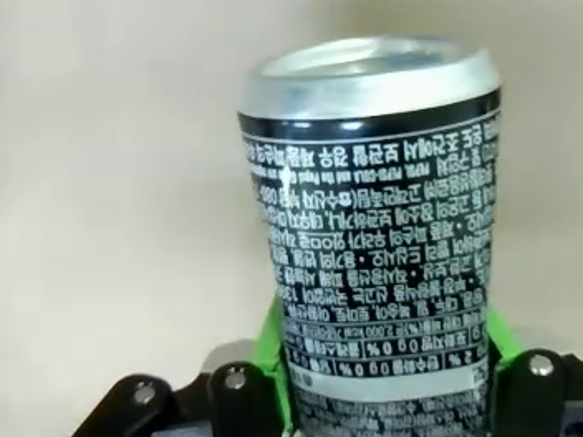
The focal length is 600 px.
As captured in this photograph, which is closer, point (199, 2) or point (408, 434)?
point (408, 434)

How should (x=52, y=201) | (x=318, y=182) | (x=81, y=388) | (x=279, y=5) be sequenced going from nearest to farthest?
(x=318, y=182)
(x=279, y=5)
(x=52, y=201)
(x=81, y=388)

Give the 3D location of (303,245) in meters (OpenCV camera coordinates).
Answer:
(0.002, 0.005, 0.106)

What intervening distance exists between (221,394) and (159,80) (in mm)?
117

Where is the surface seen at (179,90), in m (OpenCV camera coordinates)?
(-0.037, -0.041, 0.191)

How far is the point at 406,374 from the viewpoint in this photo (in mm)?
110

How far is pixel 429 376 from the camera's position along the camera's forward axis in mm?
110

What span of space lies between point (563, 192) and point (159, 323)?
159mm

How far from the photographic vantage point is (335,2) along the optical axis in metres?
0.175

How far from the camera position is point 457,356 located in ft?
0.359

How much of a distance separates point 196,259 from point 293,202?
0.121 meters

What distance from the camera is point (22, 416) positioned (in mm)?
268

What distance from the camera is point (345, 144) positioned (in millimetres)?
96

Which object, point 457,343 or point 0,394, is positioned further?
point 0,394

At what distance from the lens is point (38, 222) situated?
0.716 feet

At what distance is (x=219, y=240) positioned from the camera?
0.704 feet

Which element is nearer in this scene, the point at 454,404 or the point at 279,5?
the point at 454,404

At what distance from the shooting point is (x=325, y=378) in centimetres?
11.5

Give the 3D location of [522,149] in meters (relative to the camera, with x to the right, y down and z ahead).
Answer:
(0.077, -0.022, 0.191)

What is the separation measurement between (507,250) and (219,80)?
0.383 feet

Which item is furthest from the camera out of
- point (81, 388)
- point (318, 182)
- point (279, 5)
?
point (81, 388)

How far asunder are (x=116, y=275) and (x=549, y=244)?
161 mm
